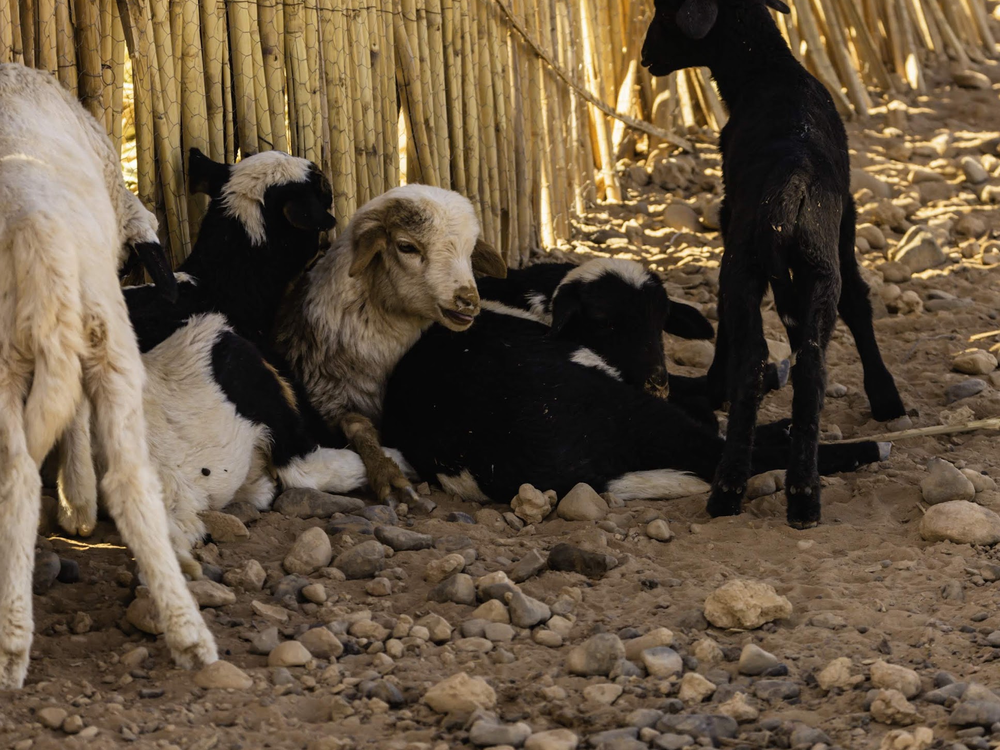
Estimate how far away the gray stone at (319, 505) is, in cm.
509.8
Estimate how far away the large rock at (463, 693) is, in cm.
395.1
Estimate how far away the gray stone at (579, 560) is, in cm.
468.8
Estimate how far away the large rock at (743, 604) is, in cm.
431.2
